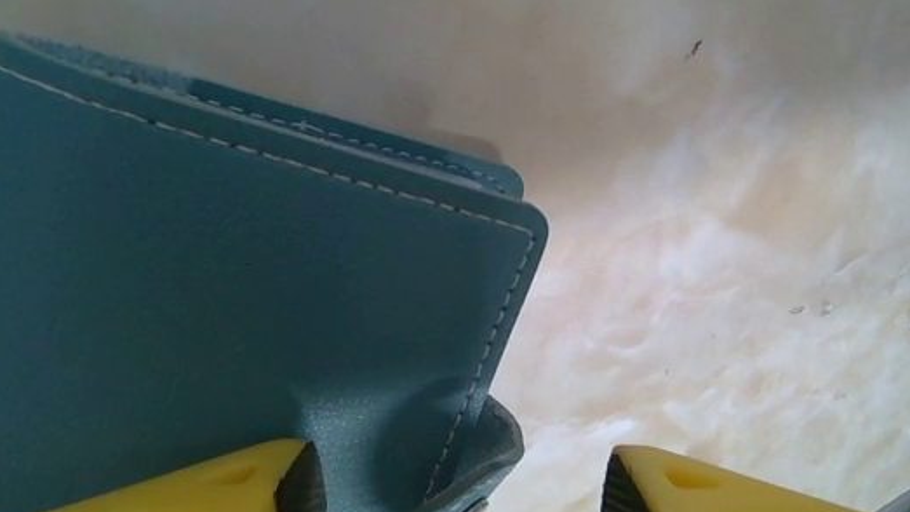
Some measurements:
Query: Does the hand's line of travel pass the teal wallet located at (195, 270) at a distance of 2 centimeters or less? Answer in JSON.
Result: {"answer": false}
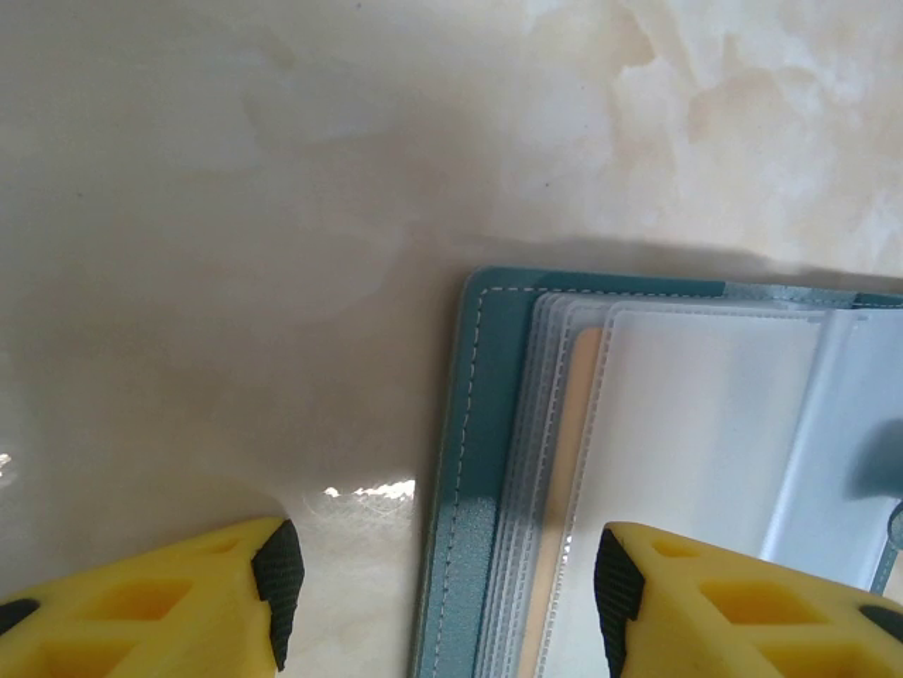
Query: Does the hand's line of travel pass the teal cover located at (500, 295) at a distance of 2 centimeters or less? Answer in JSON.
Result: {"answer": false}
